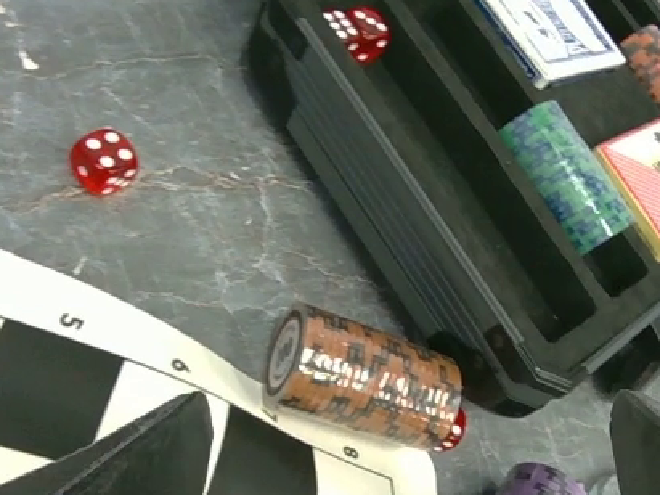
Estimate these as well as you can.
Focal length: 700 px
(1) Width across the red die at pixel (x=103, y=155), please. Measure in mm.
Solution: About 23 mm.
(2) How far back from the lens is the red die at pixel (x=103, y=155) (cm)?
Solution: About 24.3 cm.
